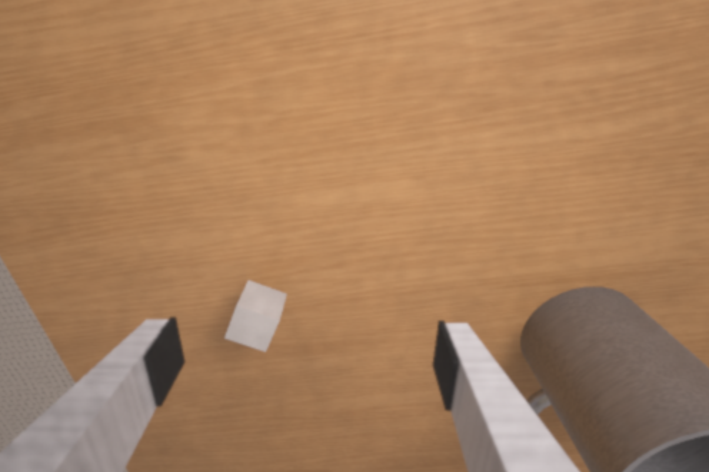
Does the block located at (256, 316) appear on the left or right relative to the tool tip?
left
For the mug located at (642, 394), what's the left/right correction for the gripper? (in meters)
right 0.142 meters
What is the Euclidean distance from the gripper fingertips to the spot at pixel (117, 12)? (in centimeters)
17.7 centimeters
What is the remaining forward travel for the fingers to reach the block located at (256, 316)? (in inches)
3.5 inches
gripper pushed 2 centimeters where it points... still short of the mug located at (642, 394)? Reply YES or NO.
YES
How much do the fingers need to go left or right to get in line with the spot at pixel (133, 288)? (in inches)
left 4.9 inches
